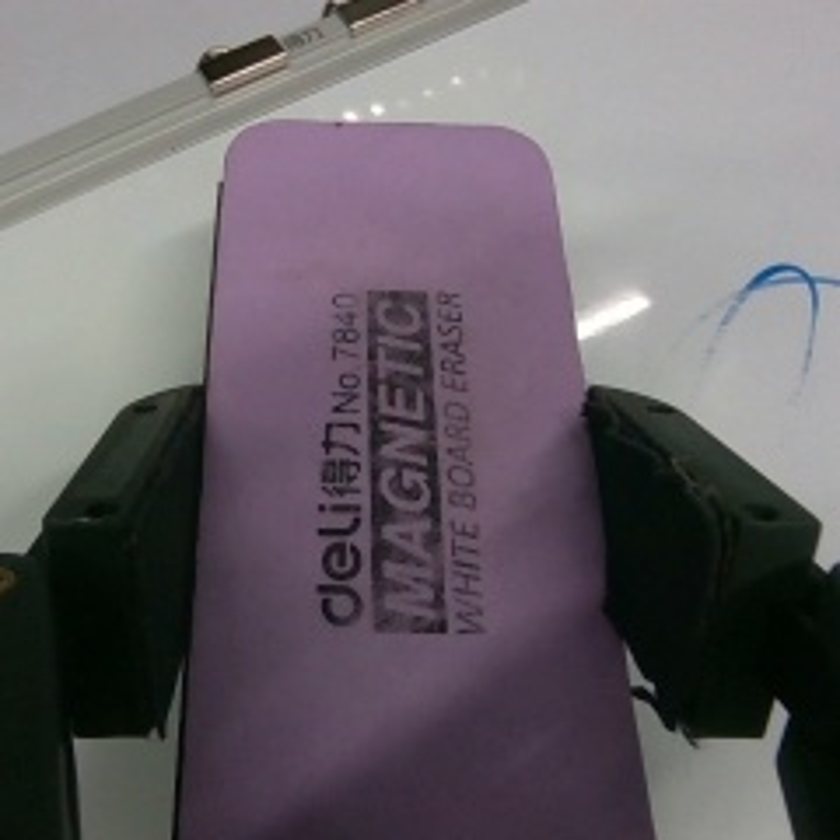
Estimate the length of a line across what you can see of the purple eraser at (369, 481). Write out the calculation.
Actual size ~ 4.5 cm
Edges: (204, 481), (593, 481)
Apparent size = 593 - 204 = 389 px
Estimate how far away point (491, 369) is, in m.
0.094
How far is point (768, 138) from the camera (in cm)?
15.2
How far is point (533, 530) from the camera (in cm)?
8.6
